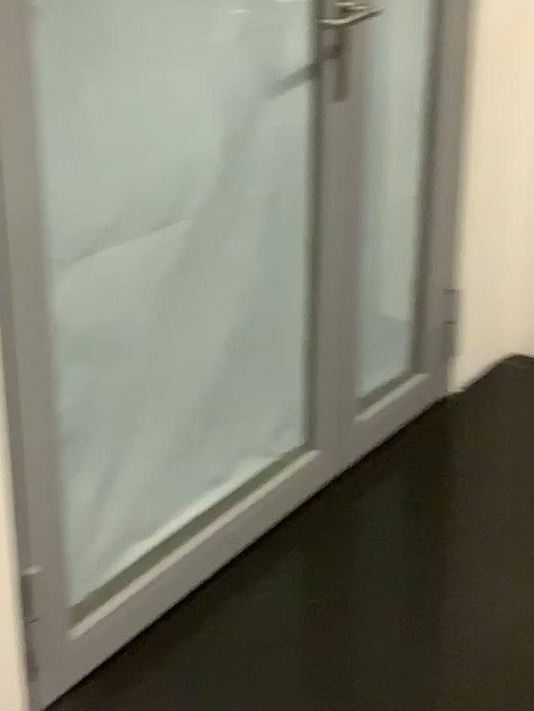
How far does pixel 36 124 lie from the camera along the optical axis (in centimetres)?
182

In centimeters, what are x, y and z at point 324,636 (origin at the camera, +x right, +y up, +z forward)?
(10, -51, 235)

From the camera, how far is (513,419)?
3.10 m

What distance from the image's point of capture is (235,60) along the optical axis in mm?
2175

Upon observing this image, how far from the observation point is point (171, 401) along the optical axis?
2345mm

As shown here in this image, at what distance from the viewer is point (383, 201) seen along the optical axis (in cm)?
284

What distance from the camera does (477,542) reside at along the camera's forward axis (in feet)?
8.59

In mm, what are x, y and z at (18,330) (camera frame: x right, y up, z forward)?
(-372, 36, 1868)

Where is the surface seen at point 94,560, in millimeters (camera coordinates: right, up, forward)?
(-306, -362, 2259)

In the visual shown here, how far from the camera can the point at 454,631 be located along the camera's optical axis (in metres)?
2.38

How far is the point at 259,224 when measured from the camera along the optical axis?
2395mm

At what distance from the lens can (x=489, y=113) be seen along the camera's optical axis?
2979mm
